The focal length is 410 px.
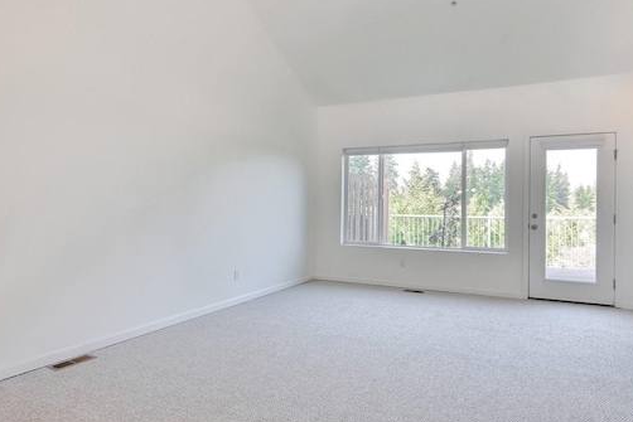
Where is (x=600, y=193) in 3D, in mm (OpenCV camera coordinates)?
(3260, -201, 4449)

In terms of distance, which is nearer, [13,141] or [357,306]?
[13,141]

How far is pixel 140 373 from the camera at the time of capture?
286cm

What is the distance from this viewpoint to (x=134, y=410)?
234cm

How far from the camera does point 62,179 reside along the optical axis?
312 centimetres

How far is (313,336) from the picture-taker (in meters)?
3.54

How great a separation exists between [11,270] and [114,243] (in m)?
0.73

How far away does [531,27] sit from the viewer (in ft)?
13.3

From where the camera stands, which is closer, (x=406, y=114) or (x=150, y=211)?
(x=150, y=211)

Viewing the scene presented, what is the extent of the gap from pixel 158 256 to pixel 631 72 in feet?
17.4

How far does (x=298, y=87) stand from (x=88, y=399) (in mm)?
4502

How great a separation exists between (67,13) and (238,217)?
8.02 ft

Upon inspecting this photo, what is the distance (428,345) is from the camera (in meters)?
3.27

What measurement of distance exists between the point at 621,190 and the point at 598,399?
304cm

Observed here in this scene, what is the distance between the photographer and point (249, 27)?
15.8 ft

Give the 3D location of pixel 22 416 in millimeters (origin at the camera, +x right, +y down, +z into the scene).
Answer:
(-1555, 1090, 2330)

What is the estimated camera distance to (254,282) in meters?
5.02

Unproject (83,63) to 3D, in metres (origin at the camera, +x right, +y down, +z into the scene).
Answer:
(-1.75, -1.12, 3.23)

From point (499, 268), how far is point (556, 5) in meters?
2.99

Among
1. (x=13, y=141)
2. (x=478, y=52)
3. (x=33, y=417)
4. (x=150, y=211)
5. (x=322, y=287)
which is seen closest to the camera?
(x=33, y=417)

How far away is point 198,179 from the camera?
4.28 m

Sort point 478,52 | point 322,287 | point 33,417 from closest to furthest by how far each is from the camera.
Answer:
point 33,417 < point 478,52 < point 322,287

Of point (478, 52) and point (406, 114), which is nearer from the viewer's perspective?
point (478, 52)
